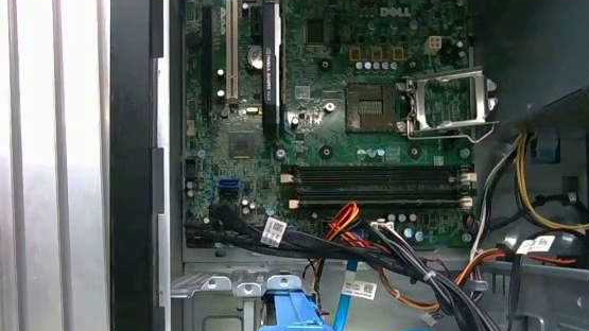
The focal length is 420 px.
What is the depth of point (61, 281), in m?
0.37
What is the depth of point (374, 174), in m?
0.35
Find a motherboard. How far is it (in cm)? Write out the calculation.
Location: (333, 82)
Edges: (187, 106), (492, 108)
Size in pixels = √((492 − 187)² + (108 − 106)²) = 305 px
Physical size ≈ 24.7 cm
Depth = focal length × physical size / size in pixels = 420 × 24.7 / 305 = 34.0 cm
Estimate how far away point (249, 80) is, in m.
0.35
